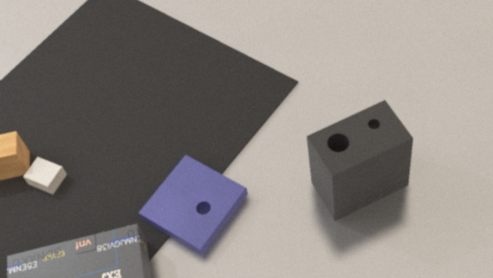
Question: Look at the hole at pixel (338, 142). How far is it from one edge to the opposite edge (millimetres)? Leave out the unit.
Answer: 16

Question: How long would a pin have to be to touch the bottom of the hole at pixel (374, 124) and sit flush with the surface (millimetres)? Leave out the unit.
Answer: 7

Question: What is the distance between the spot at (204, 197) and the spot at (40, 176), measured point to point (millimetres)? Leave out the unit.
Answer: 140

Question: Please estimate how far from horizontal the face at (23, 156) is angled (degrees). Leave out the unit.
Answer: 90

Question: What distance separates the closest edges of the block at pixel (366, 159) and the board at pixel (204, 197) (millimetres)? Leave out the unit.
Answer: 52

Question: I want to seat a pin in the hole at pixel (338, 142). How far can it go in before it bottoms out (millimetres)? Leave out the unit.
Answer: 21

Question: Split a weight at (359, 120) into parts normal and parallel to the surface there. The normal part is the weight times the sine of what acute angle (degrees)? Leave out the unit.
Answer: 90

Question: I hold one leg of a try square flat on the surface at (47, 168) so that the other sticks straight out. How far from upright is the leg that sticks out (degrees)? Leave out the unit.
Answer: 0

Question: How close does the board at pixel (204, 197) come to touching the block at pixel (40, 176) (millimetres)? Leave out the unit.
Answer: 81

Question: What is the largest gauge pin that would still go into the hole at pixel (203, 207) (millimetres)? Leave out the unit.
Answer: 12

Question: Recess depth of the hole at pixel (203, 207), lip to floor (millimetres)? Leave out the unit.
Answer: 9

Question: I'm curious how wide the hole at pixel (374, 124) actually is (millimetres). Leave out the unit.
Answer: 9

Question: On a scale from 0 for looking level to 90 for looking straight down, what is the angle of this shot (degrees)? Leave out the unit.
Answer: 56

